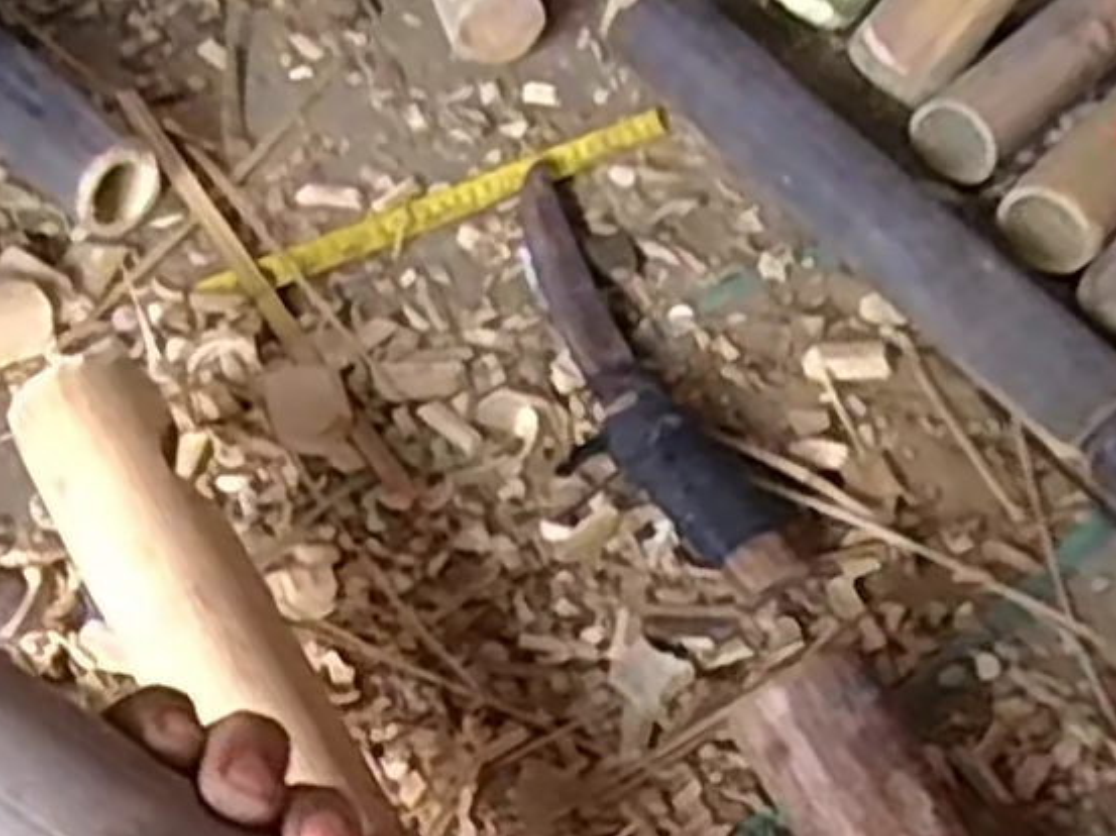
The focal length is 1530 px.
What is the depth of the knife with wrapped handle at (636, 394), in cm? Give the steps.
Endpoints: (523, 183), (797, 582)
True size ≈ 25.1 cm
Apparent size = √((797 - 523)² + (582 - 183)²) = 484 px
Depth = focal length · true size / apparent size = 1530 · 25.1 / 484 = 79.3 cm
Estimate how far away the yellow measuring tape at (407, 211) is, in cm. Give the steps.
Endpoints: (212, 294), (666, 123)
True size ≈ 27.8 cm
Apparent size = √((666 - 212)² + (294 - 123)²) = 485 px
Depth = focal length · true size / apparent size = 1530 · 27.8 / 485 = 87.7 cm
